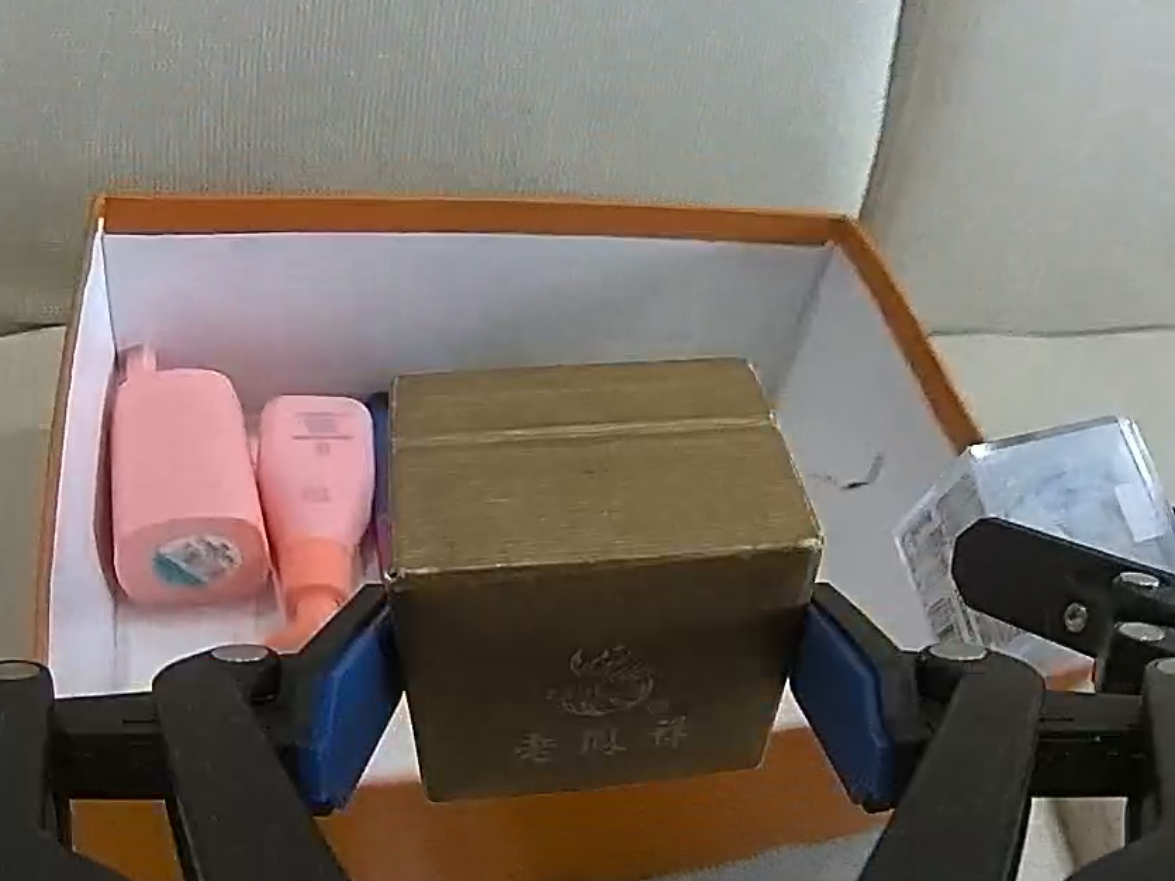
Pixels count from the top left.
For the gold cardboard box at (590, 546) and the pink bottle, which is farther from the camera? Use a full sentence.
Comparing the pink bottle and the gold cardboard box at (590, 546), the more distant object is the pink bottle.
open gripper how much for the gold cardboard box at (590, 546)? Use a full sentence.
The width of the gold cardboard box at (590, 546) is 0.052m.
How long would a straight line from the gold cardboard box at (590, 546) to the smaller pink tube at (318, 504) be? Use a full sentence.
The distance from the gold cardboard box at (590, 546) to the smaller pink tube is 0.251m.
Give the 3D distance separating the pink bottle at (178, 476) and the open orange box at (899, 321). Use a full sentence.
As the crow flies, the pink bottle to the open orange box at (899, 321) is 0.262m.
